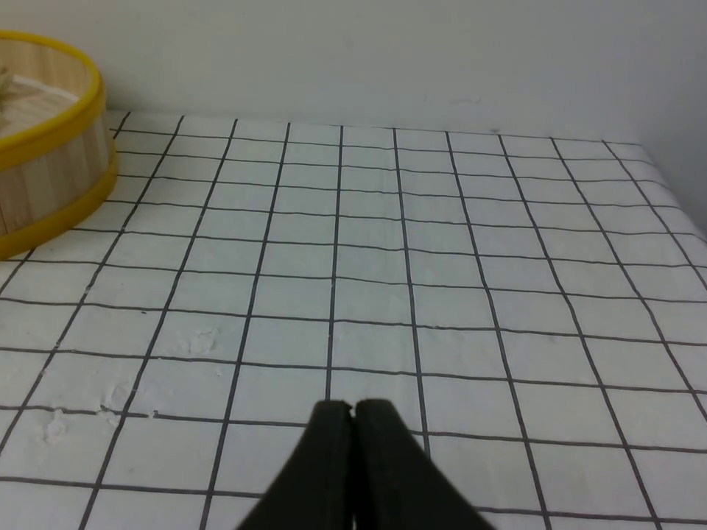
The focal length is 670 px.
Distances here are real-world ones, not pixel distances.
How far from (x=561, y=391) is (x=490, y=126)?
13.11 inches

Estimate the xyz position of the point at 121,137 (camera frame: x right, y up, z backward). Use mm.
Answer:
(-197, 108, -564)

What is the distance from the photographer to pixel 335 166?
548 mm

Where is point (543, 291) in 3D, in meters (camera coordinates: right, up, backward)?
(0.120, -0.017, -0.425)

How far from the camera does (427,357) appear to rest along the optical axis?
14.43 inches

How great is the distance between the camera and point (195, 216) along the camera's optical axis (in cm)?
46.9

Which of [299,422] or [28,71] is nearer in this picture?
[299,422]

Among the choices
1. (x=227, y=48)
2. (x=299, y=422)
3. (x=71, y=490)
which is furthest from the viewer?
(x=227, y=48)

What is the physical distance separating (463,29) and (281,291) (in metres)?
0.301

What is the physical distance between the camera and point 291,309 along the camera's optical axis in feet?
1.287

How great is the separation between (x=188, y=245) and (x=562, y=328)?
0.790ft

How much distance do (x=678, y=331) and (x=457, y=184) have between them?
202mm

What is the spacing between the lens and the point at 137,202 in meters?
0.481

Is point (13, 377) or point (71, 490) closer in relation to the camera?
point (71, 490)

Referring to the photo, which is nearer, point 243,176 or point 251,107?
point 243,176

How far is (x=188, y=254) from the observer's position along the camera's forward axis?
0.432 meters

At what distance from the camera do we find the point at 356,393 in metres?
0.340

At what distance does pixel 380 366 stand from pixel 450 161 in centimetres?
26.4

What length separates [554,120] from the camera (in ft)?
2.030

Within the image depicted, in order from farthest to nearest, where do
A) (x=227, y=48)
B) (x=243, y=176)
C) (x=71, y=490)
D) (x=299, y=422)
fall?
(x=227, y=48), (x=243, y=176), (x=299, y=422), (x=71, y=490)

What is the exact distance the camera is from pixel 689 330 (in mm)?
402

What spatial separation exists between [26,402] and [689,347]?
0.358 metres

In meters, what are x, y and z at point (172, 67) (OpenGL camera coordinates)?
(-0.159, 0.174, -0.587)
